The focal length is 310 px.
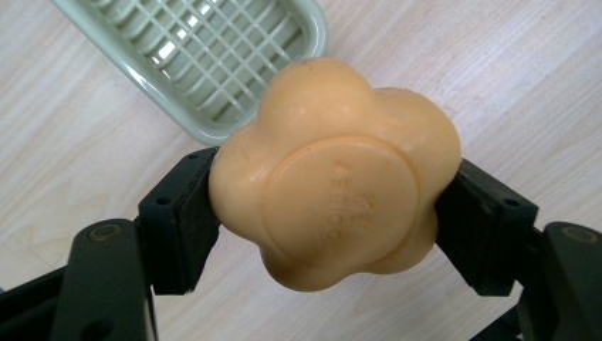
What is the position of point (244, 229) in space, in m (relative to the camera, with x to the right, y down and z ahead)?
(-0.014, 0.015, 0.079)

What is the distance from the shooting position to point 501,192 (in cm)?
7.5

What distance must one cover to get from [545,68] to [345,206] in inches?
6.98

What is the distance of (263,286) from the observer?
202 mm

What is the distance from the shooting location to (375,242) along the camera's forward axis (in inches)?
3.10

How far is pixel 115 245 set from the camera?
6.5 cm

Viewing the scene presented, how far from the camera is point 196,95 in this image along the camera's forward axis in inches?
6.79

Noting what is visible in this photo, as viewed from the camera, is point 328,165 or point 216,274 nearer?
point 328,165

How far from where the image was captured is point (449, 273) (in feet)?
0.659

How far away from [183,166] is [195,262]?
0.089ft

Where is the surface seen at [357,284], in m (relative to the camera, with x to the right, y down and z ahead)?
(0.037, 0.075, 0.202)

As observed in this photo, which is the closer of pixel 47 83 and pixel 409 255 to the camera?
pixel 409 255

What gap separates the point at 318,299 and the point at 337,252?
14.0 cm

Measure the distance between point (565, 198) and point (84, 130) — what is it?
0.297m

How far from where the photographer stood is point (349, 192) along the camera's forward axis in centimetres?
7.4

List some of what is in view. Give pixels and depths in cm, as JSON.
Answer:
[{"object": "soap", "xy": [334, 174], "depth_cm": 7.2}, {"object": "dish", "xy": [206, 57], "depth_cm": 16.9}]

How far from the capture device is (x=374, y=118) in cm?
7.1

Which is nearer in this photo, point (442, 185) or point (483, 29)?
point (442, 185)
